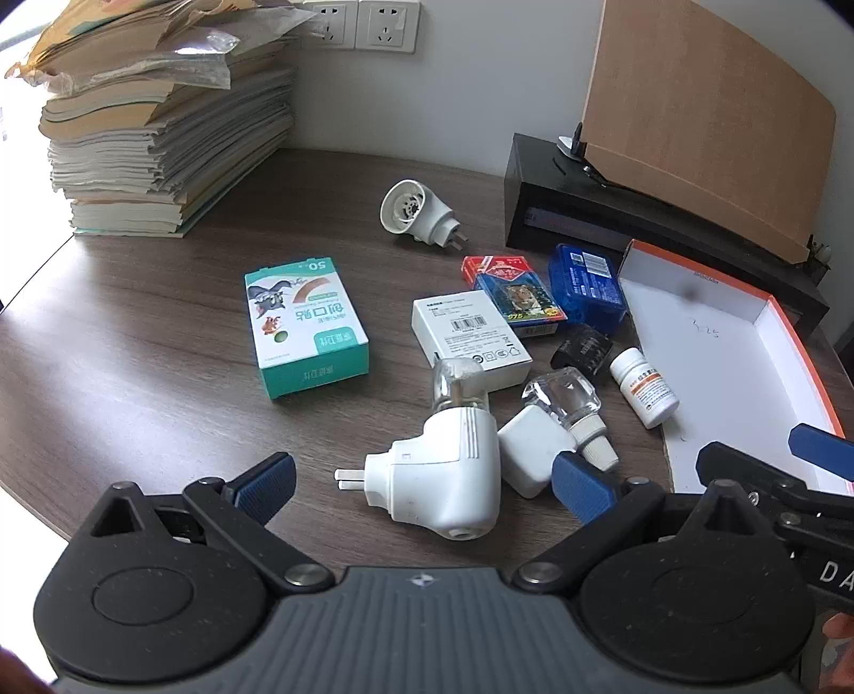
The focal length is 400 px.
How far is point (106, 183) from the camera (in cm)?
28.9
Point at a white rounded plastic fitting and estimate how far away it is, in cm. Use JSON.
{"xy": [410, 208], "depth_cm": 35.8}
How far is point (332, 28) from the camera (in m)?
0.40
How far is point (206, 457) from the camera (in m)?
0.21
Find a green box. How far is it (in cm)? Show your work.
Pixel: (309, 336)
Edge pixels: (253, 337), (354, 310)
Size in pixels = sqrt((354 - 253)**2 + (337 - 310)**2) = 105 px
Actual size ~ 6.9 cm
Distance = focal length * actual size / size in pixels = 400 * 6.9 / 105 = 26.3 cm
